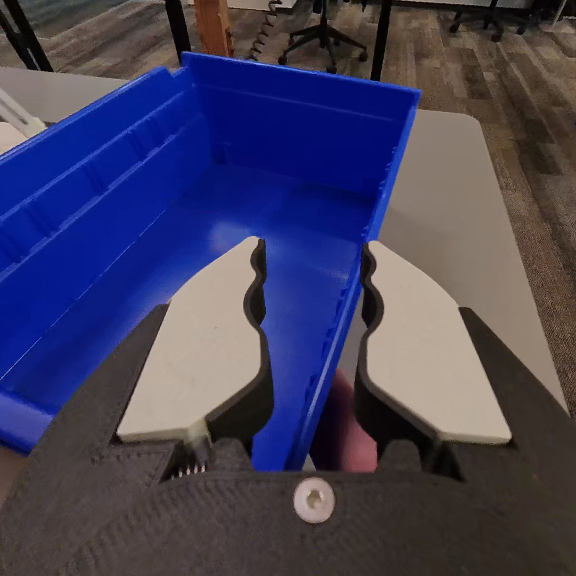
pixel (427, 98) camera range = 2.07 metres.
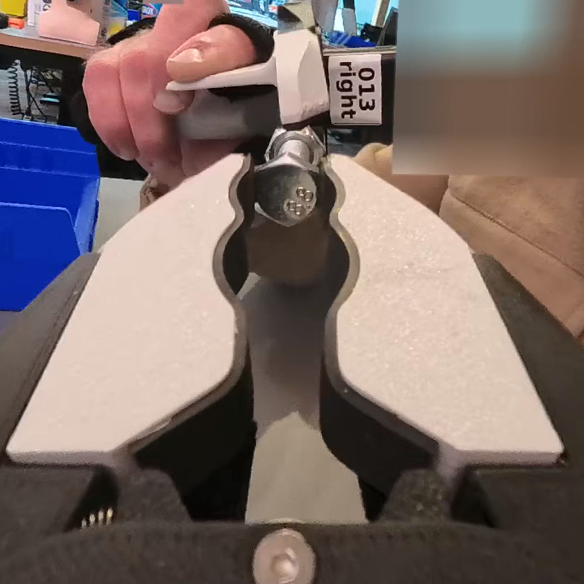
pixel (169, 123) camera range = 0.23 metres.
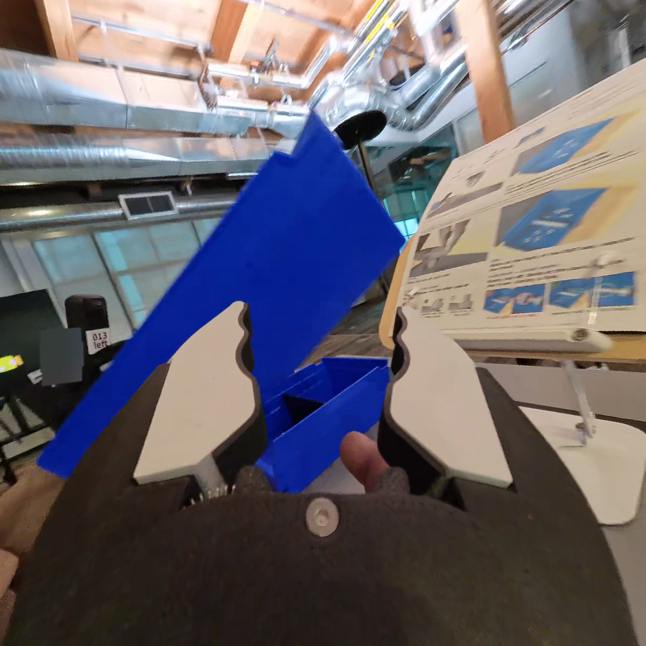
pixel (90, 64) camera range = 2.08 metres.
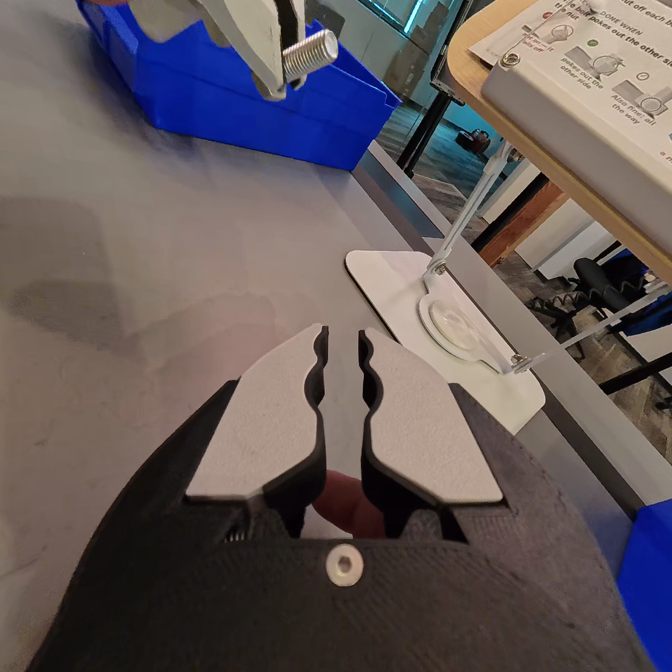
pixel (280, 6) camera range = 0.13 metres.
